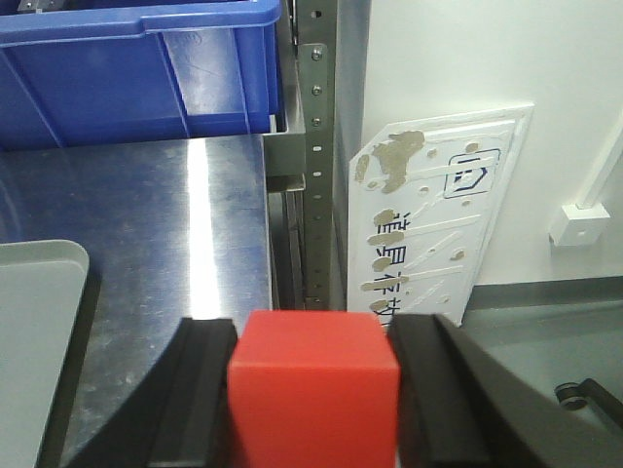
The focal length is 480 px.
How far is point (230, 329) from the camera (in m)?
0.103
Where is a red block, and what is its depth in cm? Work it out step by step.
Location: (314, 375)
Edges: (228, 389), (397, 389)
Span in the image = 397 - 228 = 169 px
Physical span ≈ 3.1 cm
Depth = focal length * physical span / span in the image = 480 * 3.1 / 169 = 8.8 cm
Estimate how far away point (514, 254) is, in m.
1.092
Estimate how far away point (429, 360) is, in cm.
9.5
